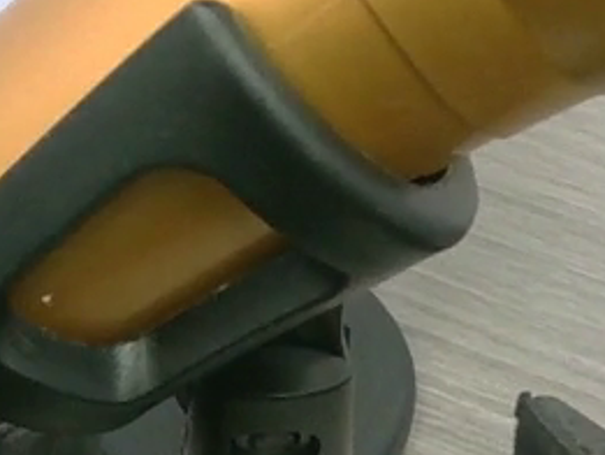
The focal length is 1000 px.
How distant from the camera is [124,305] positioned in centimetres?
8.8

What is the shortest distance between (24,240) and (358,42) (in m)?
0.03

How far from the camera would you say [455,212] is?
0.292 feet

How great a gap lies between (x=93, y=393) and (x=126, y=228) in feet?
0.06

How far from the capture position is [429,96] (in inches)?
3.04

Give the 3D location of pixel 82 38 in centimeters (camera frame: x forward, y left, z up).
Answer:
(8.3, 1.8, 1.5)

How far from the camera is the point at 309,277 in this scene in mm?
88

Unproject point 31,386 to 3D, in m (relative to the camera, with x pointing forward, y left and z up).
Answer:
(0.088, 0.024, -0.014)

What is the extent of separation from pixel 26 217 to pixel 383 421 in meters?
0.25

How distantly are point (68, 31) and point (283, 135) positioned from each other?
22mm

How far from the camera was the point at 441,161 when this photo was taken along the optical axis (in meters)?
0.09

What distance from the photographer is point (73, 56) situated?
0.273 ft

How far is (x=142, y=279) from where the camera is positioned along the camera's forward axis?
8.6 cm

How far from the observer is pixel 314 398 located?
129mm

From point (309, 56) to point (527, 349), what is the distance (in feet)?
0.97

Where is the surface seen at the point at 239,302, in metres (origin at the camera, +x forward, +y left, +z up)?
(0.091, 0.006, -0.007)

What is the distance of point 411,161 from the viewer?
0.271 feet
